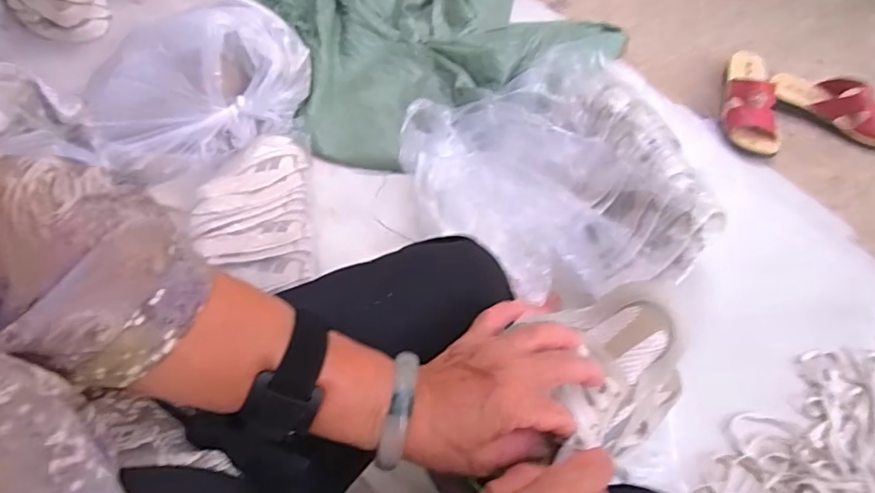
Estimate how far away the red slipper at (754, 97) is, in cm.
97.0
